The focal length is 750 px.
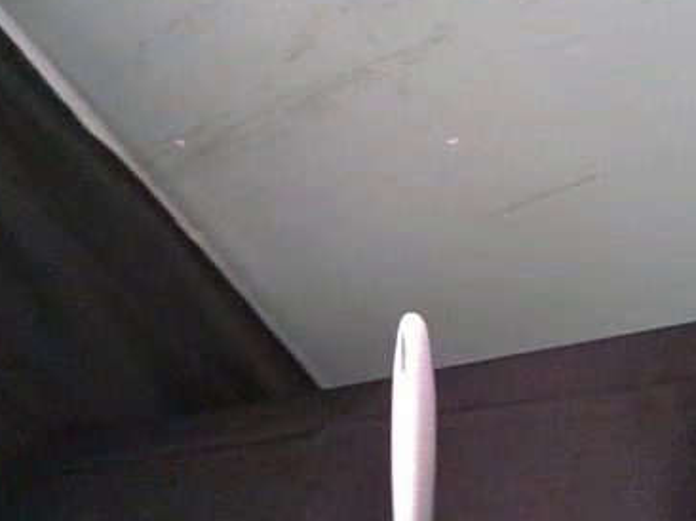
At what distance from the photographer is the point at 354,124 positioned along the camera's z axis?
31.39 inches

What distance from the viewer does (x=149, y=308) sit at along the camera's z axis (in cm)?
101.3

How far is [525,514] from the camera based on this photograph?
0.370 metres

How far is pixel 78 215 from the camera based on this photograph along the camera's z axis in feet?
3.137

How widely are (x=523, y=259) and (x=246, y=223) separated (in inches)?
14.14

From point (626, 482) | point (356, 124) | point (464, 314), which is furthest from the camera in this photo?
point (464, 314)

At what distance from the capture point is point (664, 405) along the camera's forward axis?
367mm

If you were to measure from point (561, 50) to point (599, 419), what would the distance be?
1.261ft

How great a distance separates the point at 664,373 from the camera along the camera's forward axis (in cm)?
38.1

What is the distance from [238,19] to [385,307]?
0.392 m

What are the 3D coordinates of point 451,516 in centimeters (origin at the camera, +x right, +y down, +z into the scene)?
(5.6, 13.7, 39.9)

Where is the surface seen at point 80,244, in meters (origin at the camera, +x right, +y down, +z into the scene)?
(-0.346, -0.021, 0.964)

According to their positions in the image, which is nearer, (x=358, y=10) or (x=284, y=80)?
(x=358, y=10)

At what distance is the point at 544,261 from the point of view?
2.658 ft

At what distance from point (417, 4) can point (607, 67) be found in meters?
0.177

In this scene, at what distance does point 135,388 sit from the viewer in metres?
1.017

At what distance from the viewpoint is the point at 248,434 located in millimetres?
595

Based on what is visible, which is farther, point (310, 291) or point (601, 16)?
point (310, 291)

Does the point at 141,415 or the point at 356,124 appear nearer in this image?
the point at 356,124

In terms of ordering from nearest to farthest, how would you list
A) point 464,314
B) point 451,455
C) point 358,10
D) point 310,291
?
point 451,455
point 358,10
point 464,314
point 310,291

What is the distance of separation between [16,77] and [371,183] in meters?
0.456

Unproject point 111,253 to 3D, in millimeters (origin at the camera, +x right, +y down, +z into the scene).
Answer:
(-312, -8, 981)

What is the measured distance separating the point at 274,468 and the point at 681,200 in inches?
17.73
